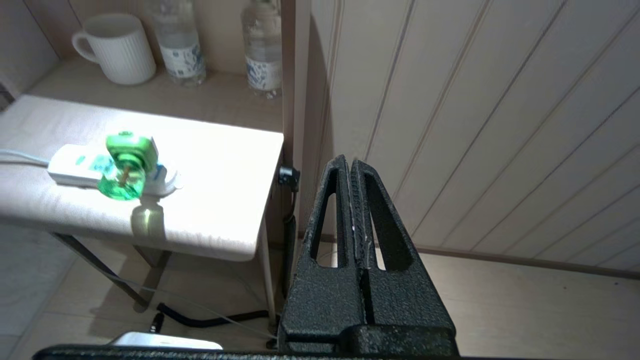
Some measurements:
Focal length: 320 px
**Question:** Estimate the distance that separates the white power strip seen at (74, 167) and the spot at (581, 131). Tell me briefly.
**Answer:** Close to 873 mm.

**Question:** Estimate the distance that separates the spot at (144, 208) and the spot at (368, 107). Tell me briefly.
**Answer:** Close to 433 mm.

**Question:** Estimate the distance that separates the spot at (545, 320) and the spot at (47, 51). Tell me briefly.
**Answer:** Close to 1559 mm.

